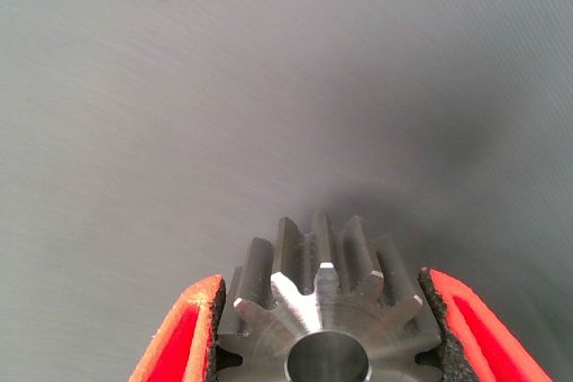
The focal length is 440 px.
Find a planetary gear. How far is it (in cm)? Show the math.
Location: (327, 348)
Opposite edges: (218, 331), (437, 326)
Apparent span = sqrt((437 - 218)**2 + (331 - 326)**2) = 219 px
Real span ~ 3.9 cm
Depth = focal length * real span / apparent span = 440 * 3.9 / 219 = 7.8 cm
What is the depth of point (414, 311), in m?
0.076
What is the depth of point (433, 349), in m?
0.081
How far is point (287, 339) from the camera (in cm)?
7.7
